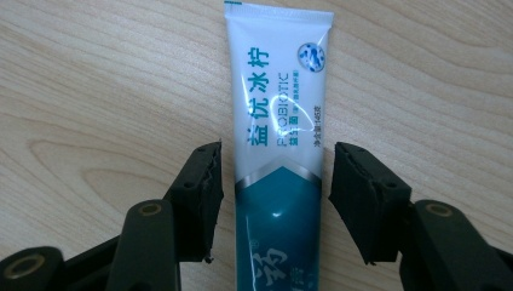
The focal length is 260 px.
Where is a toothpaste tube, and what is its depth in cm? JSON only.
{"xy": [276, 35], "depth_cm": 10.7}
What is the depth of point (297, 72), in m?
0.10
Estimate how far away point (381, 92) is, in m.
0.12
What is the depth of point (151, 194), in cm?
12.1
